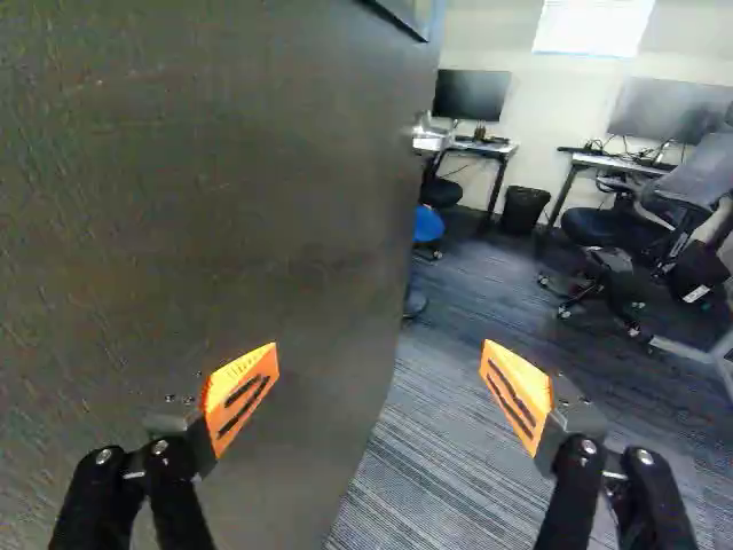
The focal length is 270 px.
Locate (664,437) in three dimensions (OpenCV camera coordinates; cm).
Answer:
(114.2, 59.3, 104.3)

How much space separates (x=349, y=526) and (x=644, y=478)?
37.70 inches

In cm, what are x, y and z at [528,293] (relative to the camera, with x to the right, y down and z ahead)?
(100.2, 4.3, 180.1)

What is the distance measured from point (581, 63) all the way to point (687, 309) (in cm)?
191.1

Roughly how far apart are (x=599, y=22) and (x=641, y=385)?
241.4 centimetres

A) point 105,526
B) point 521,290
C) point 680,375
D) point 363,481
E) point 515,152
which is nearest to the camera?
point 105,526

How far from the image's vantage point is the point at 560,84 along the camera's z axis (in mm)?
2098

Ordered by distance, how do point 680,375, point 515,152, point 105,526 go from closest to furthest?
point 105,526, point 680,375, point 515,152

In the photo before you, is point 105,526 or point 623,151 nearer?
point 105,526

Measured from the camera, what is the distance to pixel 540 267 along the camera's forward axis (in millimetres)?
2104

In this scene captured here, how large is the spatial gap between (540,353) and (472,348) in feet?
1.117

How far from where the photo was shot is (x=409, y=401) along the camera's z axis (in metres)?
1.123

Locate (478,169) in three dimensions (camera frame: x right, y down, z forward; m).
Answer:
(1.013, -1.181, 2.725)

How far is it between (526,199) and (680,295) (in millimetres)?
1271

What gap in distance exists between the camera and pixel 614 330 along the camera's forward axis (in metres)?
1.544

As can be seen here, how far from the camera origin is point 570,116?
2.155 metres

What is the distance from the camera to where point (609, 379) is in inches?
49.68

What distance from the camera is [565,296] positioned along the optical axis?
5.895 ft

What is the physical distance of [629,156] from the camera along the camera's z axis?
203.8 centimetres

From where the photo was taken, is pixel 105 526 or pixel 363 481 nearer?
pixel 105 526

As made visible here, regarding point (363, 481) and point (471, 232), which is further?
point (471, 232)

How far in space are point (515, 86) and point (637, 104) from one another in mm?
872

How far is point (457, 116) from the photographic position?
95.92 inches
